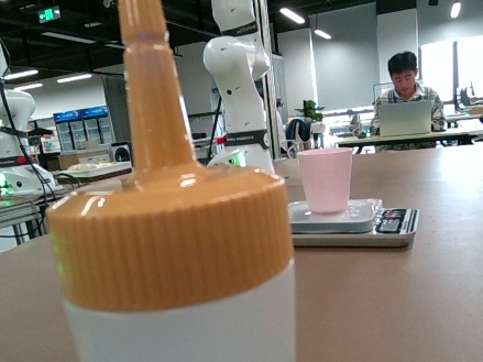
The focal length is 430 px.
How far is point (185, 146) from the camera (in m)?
0.112
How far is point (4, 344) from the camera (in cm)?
38.1
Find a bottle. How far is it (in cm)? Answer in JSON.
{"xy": [175, 267], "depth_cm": 9.2}
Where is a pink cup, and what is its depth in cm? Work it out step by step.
Pixel: (325, 167)
Edge pixels: (325, 149), (325, 212)
Size in the image = 212 - 149 = 63 px
Physical size: about 8.7 cm
Depth = focal length * physical size / size in the image = 430 * 8.7 / 63 = 59.4 cm
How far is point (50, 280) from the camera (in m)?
0.550
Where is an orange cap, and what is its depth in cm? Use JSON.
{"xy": [190, 234], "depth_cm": 9.1}
